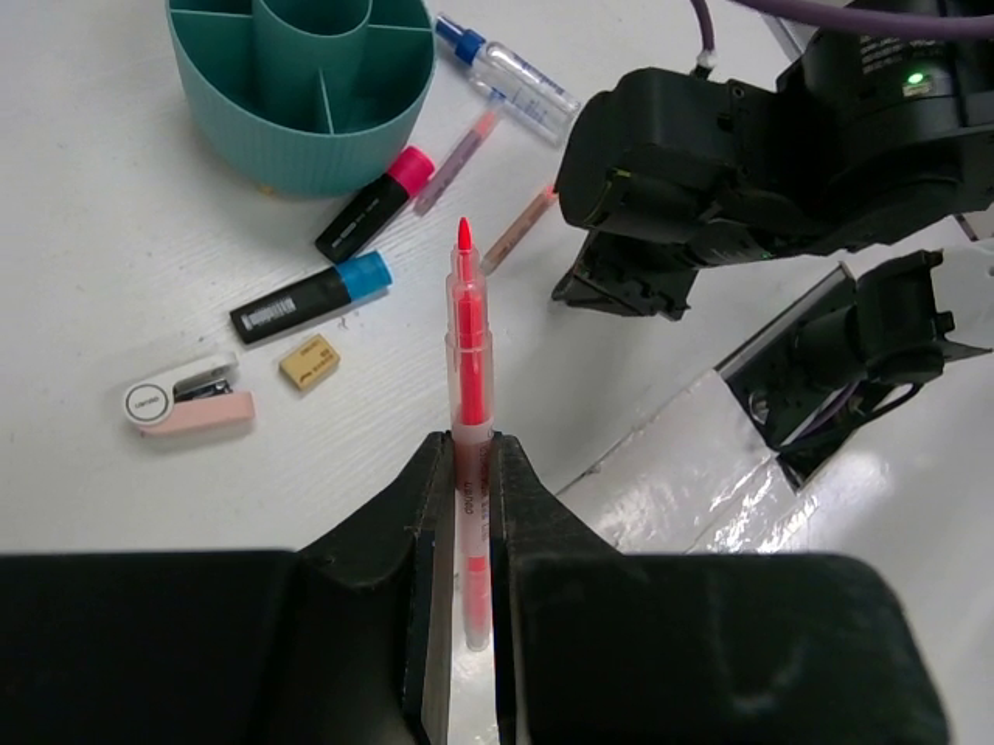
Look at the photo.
Operator: With the gripper opened to 1.5 cm, will the stapler at [191, 396] fit between the fingers?
Robot: no
